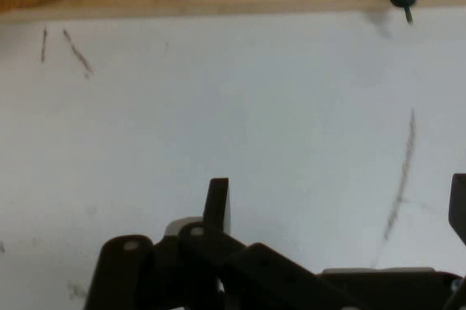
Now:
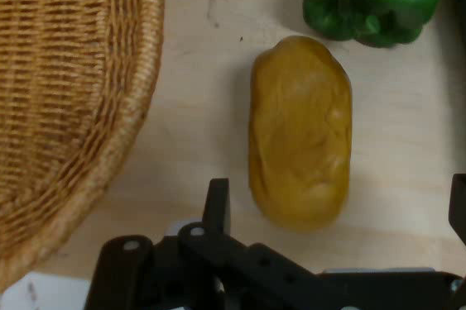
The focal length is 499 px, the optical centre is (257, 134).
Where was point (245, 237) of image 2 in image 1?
out of view
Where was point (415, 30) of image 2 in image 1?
out of view
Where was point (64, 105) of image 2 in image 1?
out of view
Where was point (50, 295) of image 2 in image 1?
[82, 26]
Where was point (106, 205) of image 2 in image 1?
out of view
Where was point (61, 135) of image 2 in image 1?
out of view
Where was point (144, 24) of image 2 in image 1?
out of view
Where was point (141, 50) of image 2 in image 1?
out of view
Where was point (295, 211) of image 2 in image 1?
out of view
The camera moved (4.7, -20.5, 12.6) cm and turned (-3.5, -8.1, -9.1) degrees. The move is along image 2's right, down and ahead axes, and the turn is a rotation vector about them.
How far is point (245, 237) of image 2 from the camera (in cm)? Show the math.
Same point in image 1: out of view, so can't triangulate
Estimated depth ≈ 26.1 cm
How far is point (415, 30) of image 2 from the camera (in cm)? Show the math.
Same point in image 1: out of view, so can't triangulate
Estimated depth ≈ 25.0 cm
